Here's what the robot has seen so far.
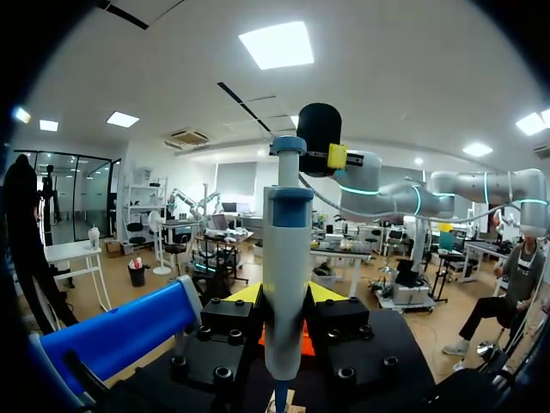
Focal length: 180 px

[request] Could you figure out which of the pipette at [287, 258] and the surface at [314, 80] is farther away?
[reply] the surface at [314, 80]
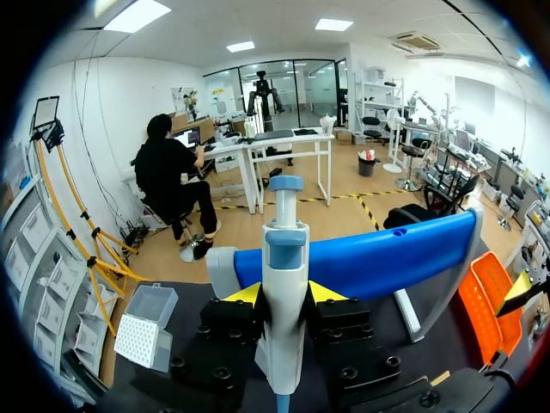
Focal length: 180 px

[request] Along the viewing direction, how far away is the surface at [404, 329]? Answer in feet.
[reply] 0.8 ft
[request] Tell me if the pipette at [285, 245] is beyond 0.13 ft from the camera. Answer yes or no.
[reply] yes
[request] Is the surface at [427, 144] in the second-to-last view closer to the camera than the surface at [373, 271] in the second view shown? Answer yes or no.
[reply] no
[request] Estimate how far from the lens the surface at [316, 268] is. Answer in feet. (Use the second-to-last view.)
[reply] 8.4 ft
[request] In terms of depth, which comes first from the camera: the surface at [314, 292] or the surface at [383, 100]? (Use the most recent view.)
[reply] the surface at [314, 292]
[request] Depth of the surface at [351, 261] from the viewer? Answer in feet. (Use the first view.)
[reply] 12.0 ft
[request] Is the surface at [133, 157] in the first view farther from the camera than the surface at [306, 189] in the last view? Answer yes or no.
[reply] yes
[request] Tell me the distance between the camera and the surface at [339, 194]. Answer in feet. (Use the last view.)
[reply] 6.8 ft
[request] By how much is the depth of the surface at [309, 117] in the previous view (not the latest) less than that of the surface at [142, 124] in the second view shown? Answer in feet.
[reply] 5.8 ft
